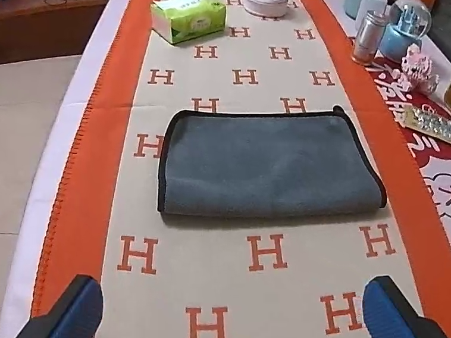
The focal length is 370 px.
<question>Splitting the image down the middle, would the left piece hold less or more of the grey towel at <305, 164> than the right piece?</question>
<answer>less</answer>
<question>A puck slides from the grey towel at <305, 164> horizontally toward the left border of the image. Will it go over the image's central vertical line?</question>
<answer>yes</answer>
